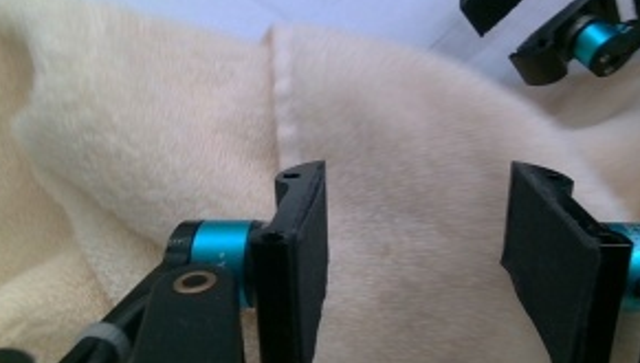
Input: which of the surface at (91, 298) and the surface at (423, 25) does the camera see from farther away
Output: The surface at (423, 25)
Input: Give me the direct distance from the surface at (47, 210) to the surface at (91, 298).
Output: 4.3 cm
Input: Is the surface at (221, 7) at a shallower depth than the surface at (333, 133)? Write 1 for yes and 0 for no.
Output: 0
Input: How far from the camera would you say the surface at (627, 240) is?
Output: 6.8 cm
